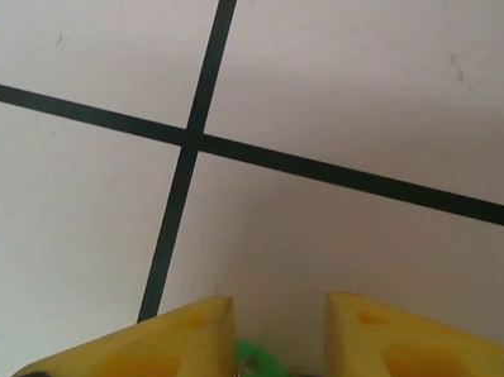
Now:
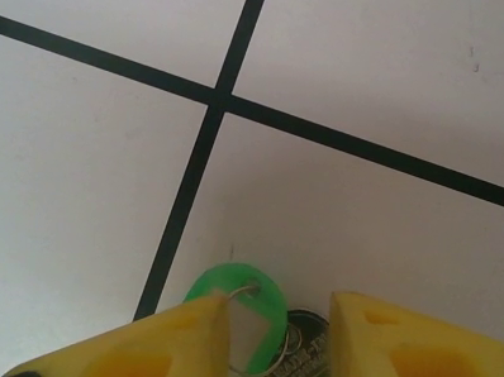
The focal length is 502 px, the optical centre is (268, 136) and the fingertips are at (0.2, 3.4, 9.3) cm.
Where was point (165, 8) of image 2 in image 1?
[132, 54]
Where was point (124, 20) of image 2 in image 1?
[95, 71]
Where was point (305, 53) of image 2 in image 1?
[274, 83]
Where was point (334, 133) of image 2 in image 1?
[312, 163]
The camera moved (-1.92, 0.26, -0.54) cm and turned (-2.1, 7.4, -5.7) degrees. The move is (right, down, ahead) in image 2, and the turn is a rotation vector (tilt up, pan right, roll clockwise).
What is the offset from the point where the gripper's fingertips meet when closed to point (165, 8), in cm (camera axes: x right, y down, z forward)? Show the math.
Match in image 1: (132, 54)
Lens distortion: small
Corrected for the turn = (132, 54) rotated by (2.1, -7.4, 5.7) degrees = (69, 14)
Disparity in x = 69 - 165 = -96 px
Pixels from centre = 69 - 268 = -199 px
Depth = (focal length × move right - pixels from centre × move ahead) / disparity = (502 × (-1.92) - (-199) × (-0.54)) / (-96) = (-963.84 - 107.46) / (-96) = -1071.3 / (-96) = 11.2 cm
Right of the camera = (x - centre x) × depth / focal length = (165 - 268) × 11.2 / 502 = -2.3 cm
Down from the camera = (y - centre y) × depth / focal length = (8 - 136) × 11.2 / 502 = -2.9 cm
From the fingertips = (right, down, depth) - fingertips = (-2.3, -2.9, 11.2) - (0.2, 3.4, 9.3) = (-2.5, -6.3, 1.9) cm
Between the fingers? no
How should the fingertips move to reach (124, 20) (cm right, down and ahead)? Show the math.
Match in image 1: (95, 71)
Lens distortion: small
Corrected for the turn = (95, 71) rotated by (2.1, -7.4, 5.7) degrees = (26, 27)
Disparity in x = 26 - 124 = -98 px
Pixels from centre = 26 - 268 = -242 px
Depth = (focal length × move right - pixels from centre × move ahead) / disparity = (502 × (-1.92) - (-242) × (-0.54)) / (-98) = (-963.84 - 130.68) / (-98) = -1094.52 / (-98) = 11.2 cm
Right of the camera = (x - centre x) × depth / focal length = (124 - 268) × 11.2 / 502 = -3.2 cm
Down from the camera = (y - centre y) × depth / focal length = (20 - 136) × 11.2 / 502 = -2.6 cm
From the fingertips = (right, down, depth) - fingertips = (-3.2, -2.6, 11.2) - (0.2, 3.4, 9.3) = (-3.4, -6.0, 1.9) cm
Between the fingers? no
